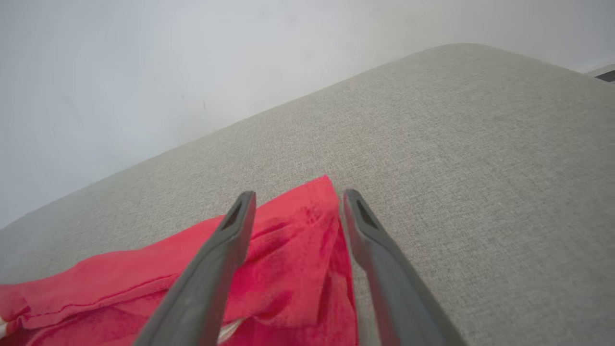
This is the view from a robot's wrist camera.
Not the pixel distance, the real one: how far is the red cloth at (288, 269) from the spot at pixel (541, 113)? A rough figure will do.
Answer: I get 23 centimetres.
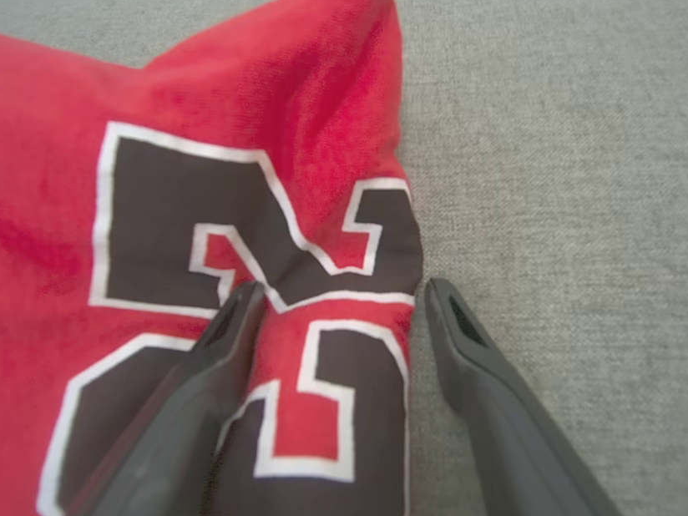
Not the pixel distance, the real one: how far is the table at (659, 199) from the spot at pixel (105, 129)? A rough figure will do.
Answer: I get 13 centimetres.
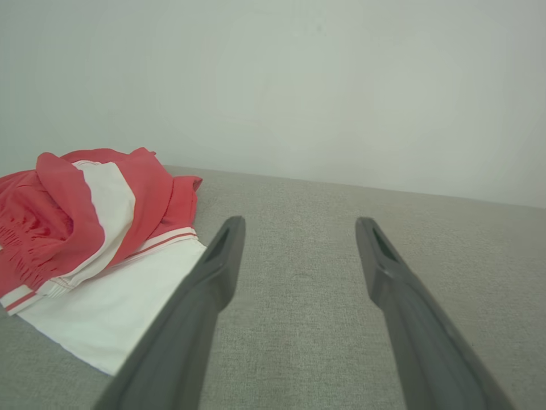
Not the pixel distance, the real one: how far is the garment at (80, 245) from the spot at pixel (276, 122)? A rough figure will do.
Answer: I get 48 centimetres.
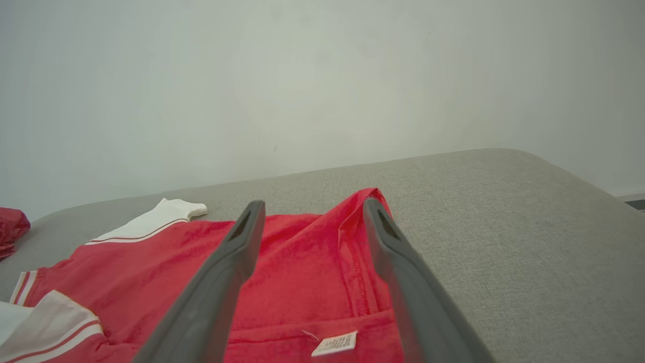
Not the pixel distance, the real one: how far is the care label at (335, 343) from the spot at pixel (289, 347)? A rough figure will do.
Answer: I get 4 centimetres.
